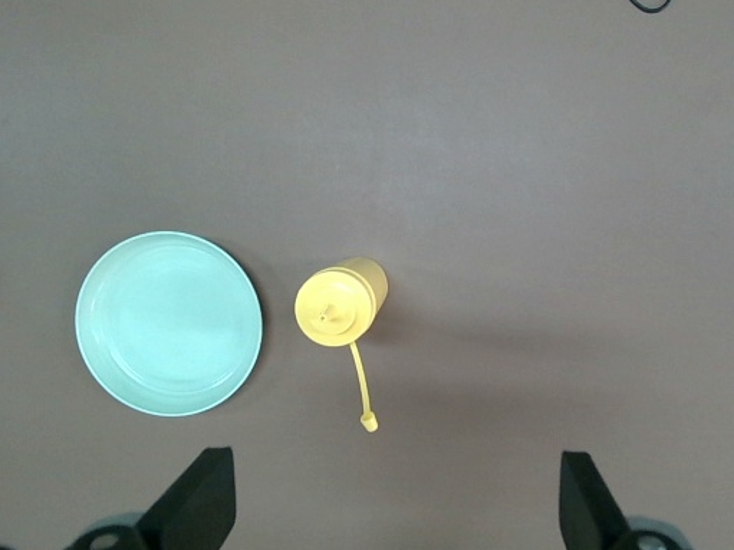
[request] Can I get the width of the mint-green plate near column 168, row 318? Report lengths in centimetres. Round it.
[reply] about 20 centimetres
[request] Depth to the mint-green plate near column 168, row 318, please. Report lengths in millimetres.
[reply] about 603 millimetres
